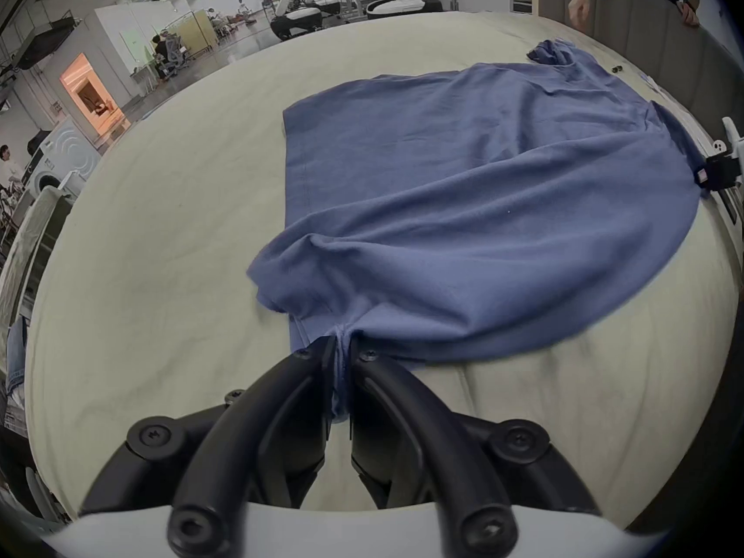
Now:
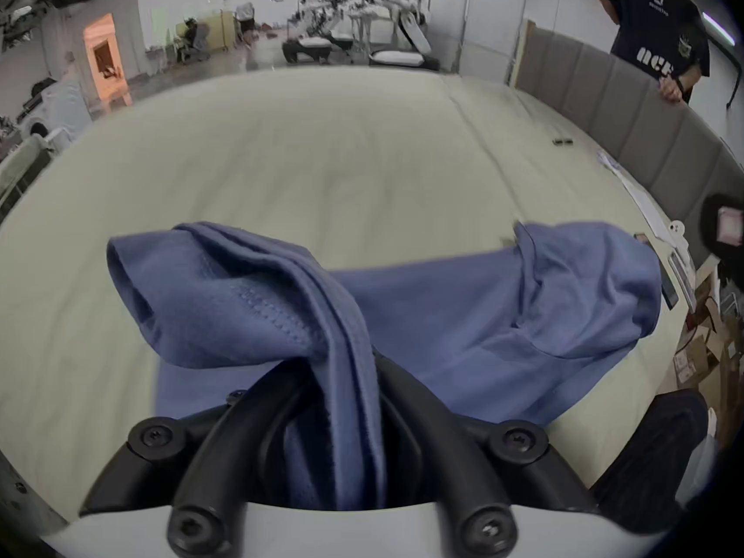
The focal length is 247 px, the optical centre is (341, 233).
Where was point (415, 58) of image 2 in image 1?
[417, 3]
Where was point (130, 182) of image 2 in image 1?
[213, 187]
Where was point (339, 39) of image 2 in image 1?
[324, 5]
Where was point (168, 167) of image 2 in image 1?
[269, 152]
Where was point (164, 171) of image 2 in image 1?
[265, 159]
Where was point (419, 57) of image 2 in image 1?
[419, 1]
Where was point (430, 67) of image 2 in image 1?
[432, 10]
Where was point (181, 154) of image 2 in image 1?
[276, 134]
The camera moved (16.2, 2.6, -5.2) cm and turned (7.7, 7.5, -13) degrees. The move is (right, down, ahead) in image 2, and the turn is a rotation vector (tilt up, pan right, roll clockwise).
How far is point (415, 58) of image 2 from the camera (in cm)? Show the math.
Match in image 1: (417, 3)
Lens distortion: too large to triangulate
Estimated depth ≈ 193.0 cm
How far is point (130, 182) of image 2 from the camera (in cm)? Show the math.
Match in image 1: (213, 187)
Lens distortion: too large to triangulate
Estimated depth ≈ 27.6 cm
